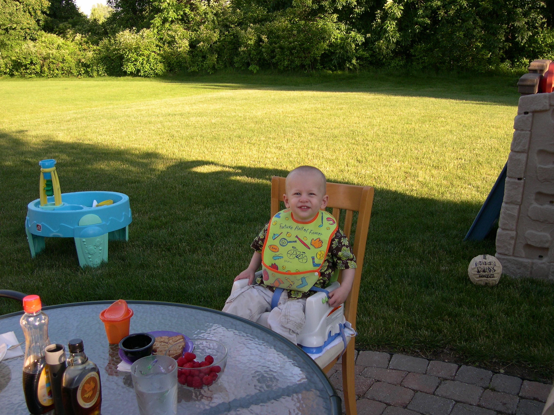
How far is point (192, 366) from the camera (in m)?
1.392
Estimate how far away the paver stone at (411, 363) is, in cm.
270.1
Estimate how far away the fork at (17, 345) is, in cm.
162.4
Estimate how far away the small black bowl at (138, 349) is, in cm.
145.9
